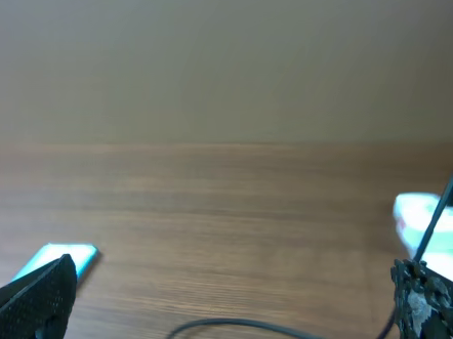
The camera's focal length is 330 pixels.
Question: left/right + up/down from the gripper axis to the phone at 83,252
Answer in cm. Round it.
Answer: 18 cm to the left, 19 cm down

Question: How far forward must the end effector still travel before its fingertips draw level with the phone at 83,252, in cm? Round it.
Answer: 22 cm

